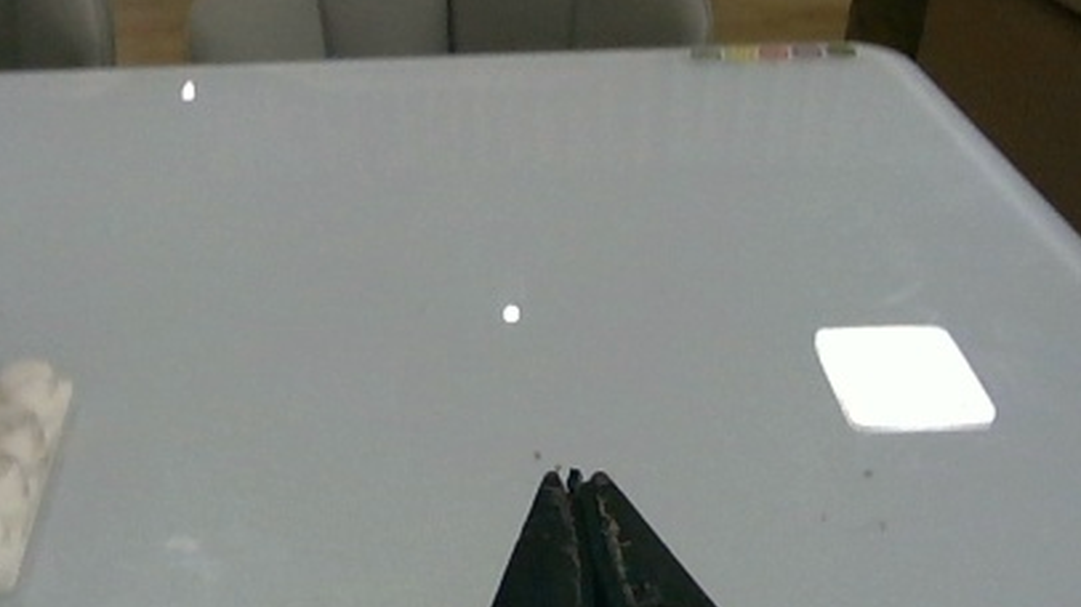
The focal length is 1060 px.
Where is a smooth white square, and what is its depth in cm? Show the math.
Location: (901, 376)
Endpoints: (829, 378), (978, 378)
Span in pixels = 978 − 829 = 149 px
True span ≈ 7.5 cm
Distance from the camera = focal length × true span ÷ span in pixels = 1060 × 7.5 ÷ 149 = 53.4 cm
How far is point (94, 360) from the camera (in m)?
0.558
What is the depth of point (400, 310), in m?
0.594
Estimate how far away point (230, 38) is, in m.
0.925
